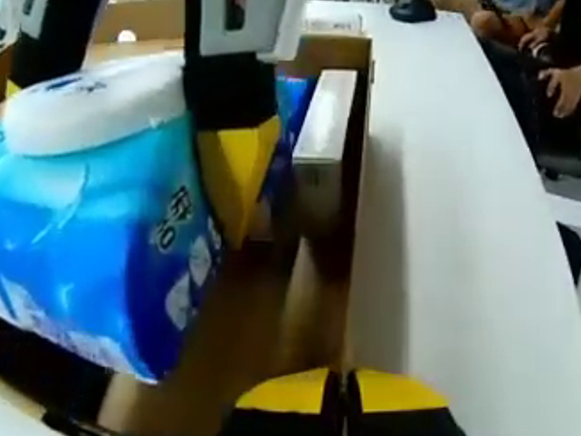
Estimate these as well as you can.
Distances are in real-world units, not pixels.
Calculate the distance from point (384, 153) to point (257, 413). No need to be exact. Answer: Straight-line distance, point (384, 153) to point (257, 413): 27 cm.
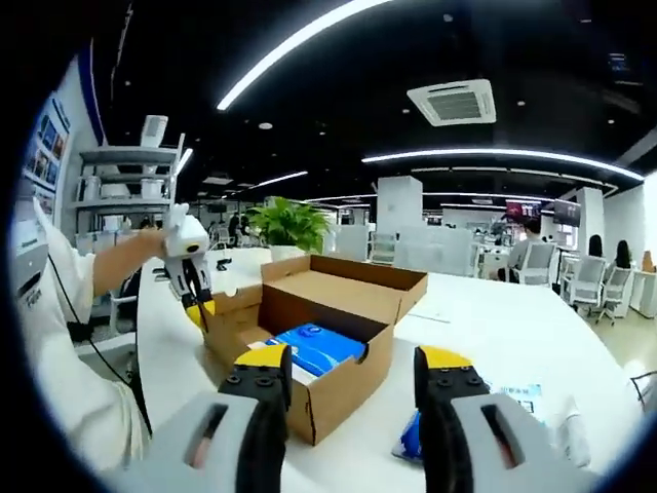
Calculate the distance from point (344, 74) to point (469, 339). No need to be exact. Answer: Straight-line distance, point (344, 74) to point (469, 339): 214 cm.
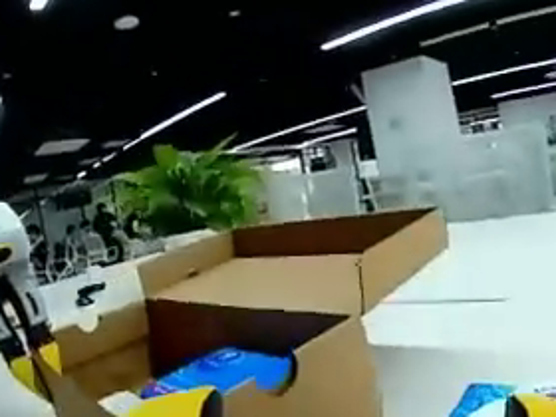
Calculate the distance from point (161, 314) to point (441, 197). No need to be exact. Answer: Straight-line distance, point (161, 314) to point (441, 197): 99 cm.
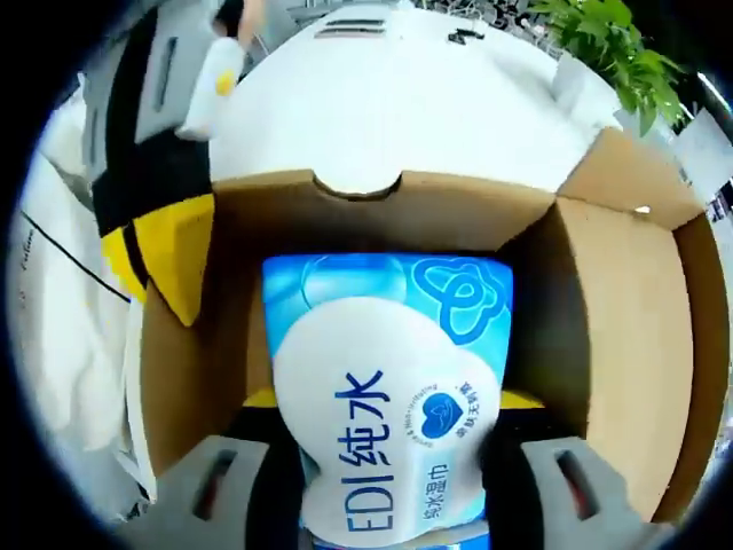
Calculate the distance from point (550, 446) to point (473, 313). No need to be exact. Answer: Straight-line distance, point (550, 446) to point (473, 313): 5 cm.
